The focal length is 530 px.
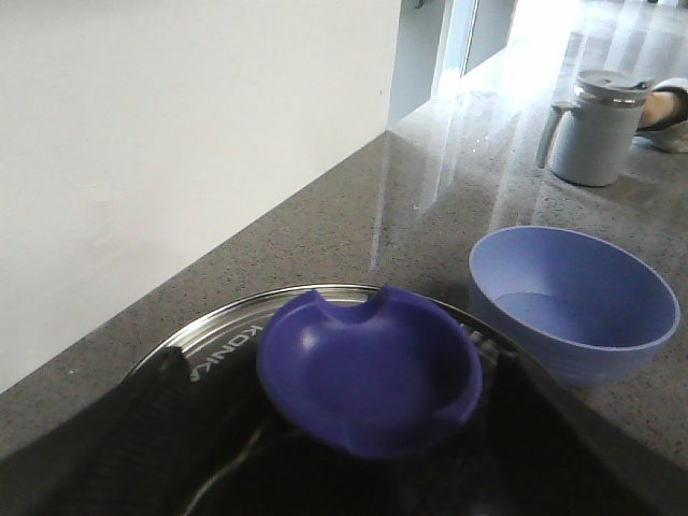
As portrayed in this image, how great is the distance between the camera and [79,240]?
1.211ft

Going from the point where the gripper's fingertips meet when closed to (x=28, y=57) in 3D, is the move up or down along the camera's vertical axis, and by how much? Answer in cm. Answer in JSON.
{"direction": "up", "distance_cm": 13.4}

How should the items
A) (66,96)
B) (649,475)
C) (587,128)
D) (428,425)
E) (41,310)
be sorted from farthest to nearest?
(587,128)
(41,310)
(66,96)
(428,425)
(649,475)

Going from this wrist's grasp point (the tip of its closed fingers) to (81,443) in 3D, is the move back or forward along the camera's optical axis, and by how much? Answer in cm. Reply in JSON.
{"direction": "back", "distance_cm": 4.4}

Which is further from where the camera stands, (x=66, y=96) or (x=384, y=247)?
(x=384, y=247)

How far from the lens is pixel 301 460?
195 millimetres

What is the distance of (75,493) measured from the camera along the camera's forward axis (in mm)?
66

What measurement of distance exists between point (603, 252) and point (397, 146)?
34.5 centimetres

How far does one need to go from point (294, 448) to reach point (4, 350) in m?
0.254

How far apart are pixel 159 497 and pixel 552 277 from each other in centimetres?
43.3

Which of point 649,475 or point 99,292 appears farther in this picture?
point 99,292

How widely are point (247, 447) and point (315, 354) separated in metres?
0.074

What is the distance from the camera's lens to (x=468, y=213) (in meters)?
0.601

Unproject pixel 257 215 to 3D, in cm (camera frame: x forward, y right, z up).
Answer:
(55.7, -9.2, 2.2)

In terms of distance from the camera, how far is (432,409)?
14.1 cm

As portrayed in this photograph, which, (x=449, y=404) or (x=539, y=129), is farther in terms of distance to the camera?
(x=539, y=129)

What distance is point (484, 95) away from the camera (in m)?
0.950

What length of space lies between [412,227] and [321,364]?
0.424 meters

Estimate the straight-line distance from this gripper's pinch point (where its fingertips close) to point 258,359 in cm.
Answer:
3.7

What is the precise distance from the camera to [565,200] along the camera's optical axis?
2.110 feet

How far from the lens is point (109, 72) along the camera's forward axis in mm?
351

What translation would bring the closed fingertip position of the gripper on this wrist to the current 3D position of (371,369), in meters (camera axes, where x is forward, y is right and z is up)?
(0.035, 0.008, -0.005)

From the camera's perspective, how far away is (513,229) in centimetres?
47.0

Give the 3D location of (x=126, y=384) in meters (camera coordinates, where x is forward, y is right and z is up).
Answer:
(0.091, -0.037, -0.025)

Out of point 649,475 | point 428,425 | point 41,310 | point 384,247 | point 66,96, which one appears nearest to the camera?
point 649,475

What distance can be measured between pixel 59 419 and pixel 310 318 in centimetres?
26.2

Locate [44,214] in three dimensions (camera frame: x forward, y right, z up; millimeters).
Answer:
(340, -191, 14)
